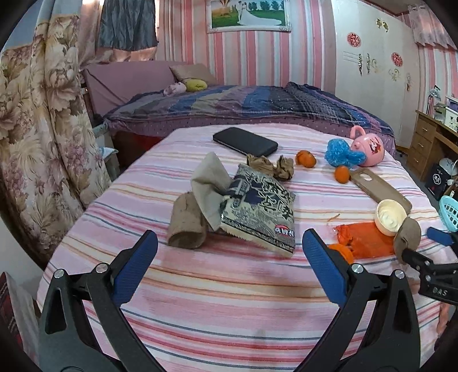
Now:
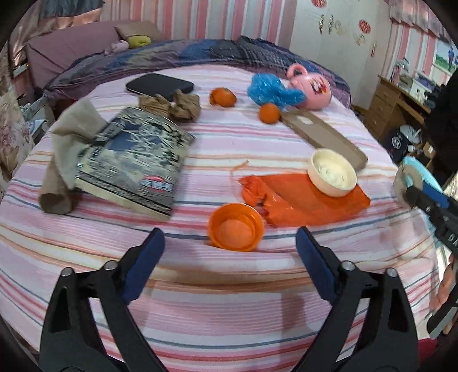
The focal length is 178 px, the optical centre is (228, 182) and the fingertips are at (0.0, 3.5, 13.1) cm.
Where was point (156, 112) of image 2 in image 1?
[264, 171]
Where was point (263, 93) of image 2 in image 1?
[337, 157]
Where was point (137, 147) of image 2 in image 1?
[264, 202]
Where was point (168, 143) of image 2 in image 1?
[284, 200]
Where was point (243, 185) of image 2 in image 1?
[338, 231]
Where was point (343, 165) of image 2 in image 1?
[396, 212]
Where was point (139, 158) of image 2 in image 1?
[268, 210]
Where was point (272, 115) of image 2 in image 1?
[345, 176]
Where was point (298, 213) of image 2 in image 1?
[370, 249]
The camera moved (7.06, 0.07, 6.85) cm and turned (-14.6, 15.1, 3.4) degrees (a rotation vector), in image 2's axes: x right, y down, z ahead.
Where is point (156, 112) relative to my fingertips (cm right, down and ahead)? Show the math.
Same point in image 1: (264, 171)
Lens distortion: too large to triangulate
Depth ≈ 19.5 cm
Right of the camera ≈ -9.0 cm
Down from the camera ≈ -8.7 cm
From the fingertips = (right, down, depth) − fingertips = (-9.0, -8.7, 19.5) − (0.0, 3.5, 13.1) = (-9.0, -12.2, 6.4) cm
Between the fingers? no
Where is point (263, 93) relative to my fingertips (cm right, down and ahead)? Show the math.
Same point in image 1: (337, 157)
Lens distortion: too large to triangulate
Depth ≈ 24.9 cm
Right of the camera ≈ 5.4 cm
Down from the camera ≈ -13.9 cm
From the fingertips = (right, down, depth) − fingertips = (5.4, -13.9, 24.9) − (0.0, 3.5, 13.1) = (5.4, -17.4, 11.8) cm
Between the fingers? no
